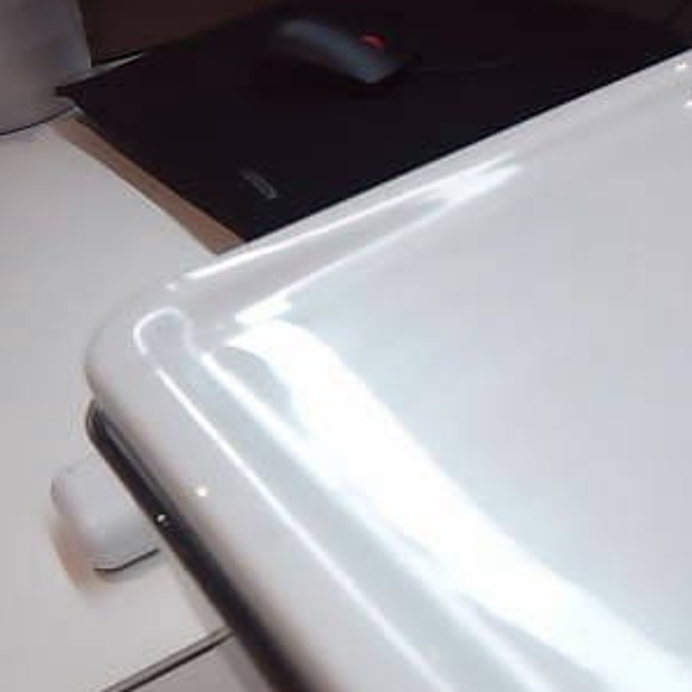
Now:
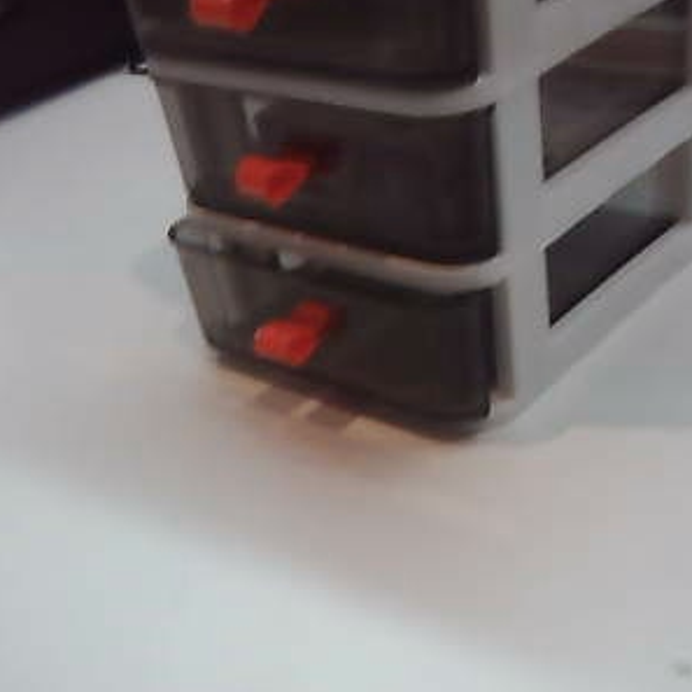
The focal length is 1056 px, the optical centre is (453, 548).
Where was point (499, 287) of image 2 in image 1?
out of view
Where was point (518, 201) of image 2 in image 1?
out of view
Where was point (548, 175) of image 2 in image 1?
out of view
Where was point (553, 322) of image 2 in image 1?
out of view
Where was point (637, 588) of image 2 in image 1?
out of view
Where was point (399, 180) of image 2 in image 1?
out of view
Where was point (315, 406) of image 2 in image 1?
out of view
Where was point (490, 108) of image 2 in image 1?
out of view
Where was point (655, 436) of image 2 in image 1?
out of view
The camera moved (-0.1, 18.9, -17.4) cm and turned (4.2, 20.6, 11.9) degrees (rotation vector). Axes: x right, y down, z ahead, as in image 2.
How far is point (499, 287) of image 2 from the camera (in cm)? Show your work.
Same point in image 1: out of view, so can't triangulate
Estimated depth ≈ 30.9 cm
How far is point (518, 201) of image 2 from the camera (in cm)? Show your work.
Same point in image 1: out of view, so can't triangulate
Estimated depth ≈ 29.6 cm
